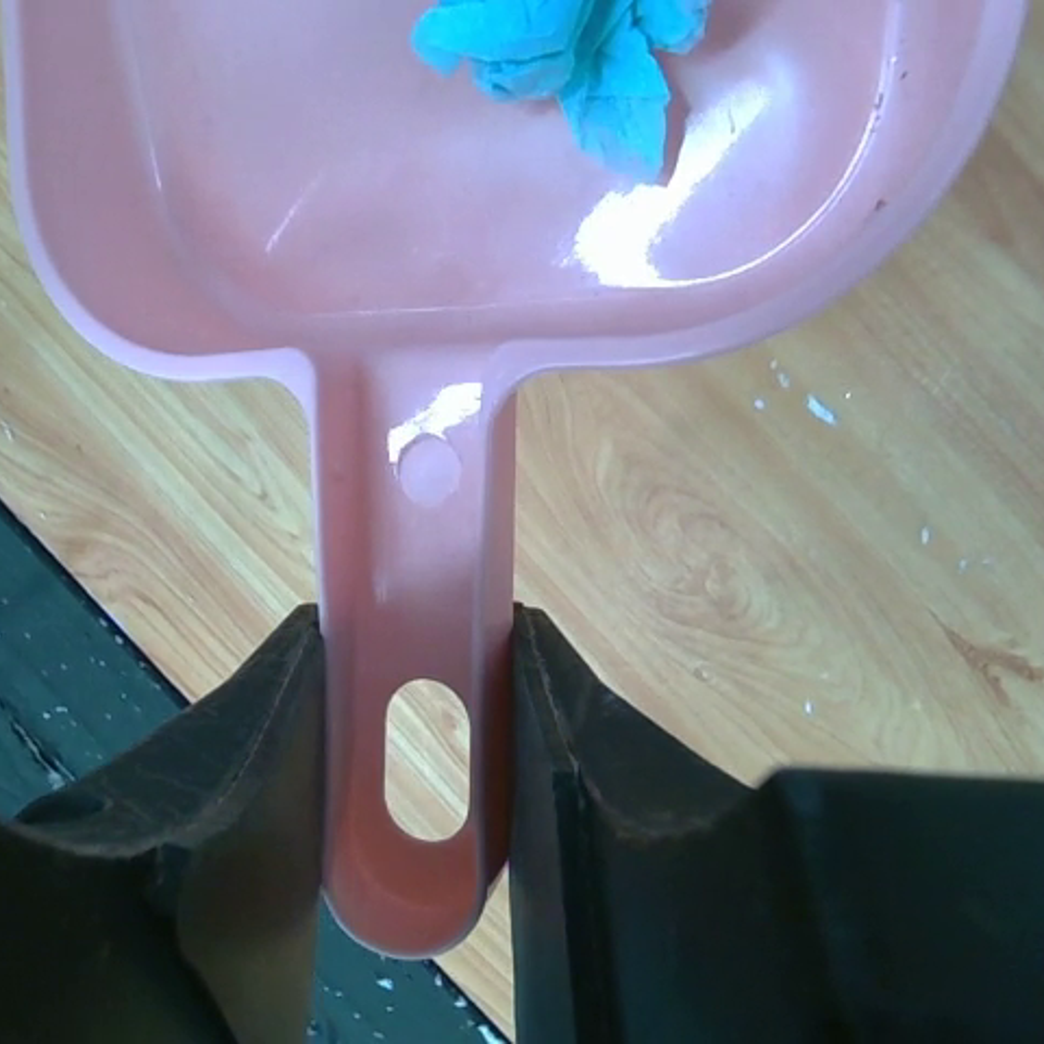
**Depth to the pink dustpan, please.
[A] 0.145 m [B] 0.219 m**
A

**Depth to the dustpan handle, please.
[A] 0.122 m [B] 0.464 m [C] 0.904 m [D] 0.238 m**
A

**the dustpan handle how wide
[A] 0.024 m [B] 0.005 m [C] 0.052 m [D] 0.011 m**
A

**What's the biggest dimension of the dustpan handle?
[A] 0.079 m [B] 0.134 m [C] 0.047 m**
A

